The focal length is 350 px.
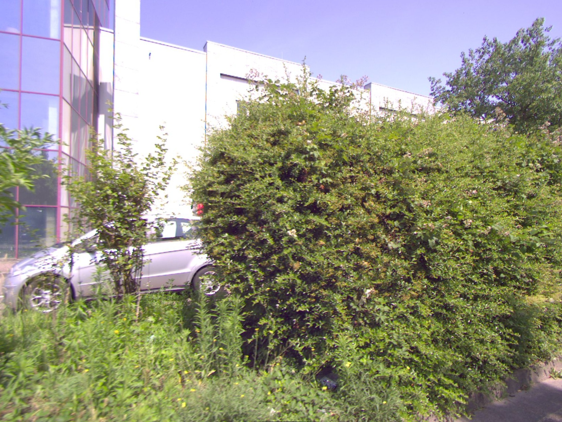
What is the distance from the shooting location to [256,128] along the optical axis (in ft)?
10.5

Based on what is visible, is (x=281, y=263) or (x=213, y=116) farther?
(x=213, y=116)

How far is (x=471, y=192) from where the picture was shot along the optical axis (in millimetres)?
3412

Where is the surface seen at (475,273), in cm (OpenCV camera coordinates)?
(169, 52, 298)

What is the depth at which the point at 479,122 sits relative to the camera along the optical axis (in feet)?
14.9

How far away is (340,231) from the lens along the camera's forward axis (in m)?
2.76

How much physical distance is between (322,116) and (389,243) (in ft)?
4.82

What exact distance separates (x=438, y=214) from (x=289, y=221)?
1342mm

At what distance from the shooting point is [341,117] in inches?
148

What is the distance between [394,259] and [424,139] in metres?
1.49

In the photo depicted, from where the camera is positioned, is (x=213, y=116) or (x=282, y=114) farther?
(x=213, y=116)

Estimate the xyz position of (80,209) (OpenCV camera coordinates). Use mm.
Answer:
(-1883, -15, 3277)

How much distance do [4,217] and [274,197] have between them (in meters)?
1.72

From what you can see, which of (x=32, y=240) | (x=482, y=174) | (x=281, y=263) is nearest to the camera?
(x=281, y=263)

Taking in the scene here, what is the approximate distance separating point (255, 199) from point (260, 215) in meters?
0.13

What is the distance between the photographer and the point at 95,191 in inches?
129

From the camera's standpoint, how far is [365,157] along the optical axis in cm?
317

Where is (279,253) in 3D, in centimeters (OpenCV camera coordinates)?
(-1, 32, 267)

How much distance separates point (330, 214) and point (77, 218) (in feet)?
8.18

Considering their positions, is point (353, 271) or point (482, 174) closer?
point (353, 271)

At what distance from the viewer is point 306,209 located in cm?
286

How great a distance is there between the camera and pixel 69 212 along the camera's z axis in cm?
335

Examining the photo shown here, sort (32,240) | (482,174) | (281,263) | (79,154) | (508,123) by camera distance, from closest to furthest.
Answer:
1. (281,263)
2. (32,240)
3. (79,154)
4. (482,174)
5. (508,123)
